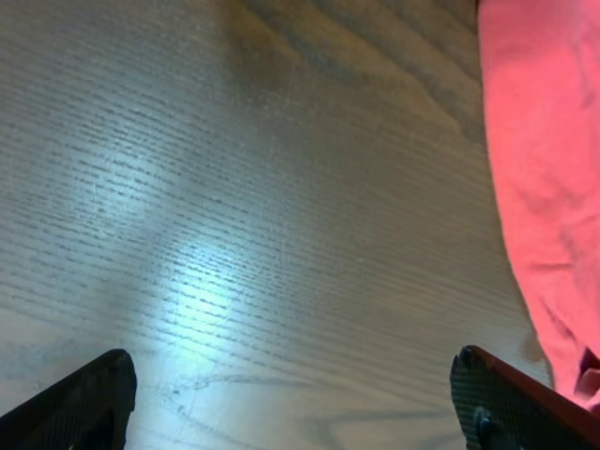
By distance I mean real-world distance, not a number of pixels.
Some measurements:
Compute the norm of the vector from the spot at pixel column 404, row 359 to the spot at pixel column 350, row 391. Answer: 4.4 cm
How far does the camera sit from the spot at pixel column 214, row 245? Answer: 21.2 cm
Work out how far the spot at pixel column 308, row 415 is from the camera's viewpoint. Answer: 28.5 cm
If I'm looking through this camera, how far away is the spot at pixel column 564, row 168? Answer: 21.9 cm
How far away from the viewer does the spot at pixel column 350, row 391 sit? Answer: 27.9 cm
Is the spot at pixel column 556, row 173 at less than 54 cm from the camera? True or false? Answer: True
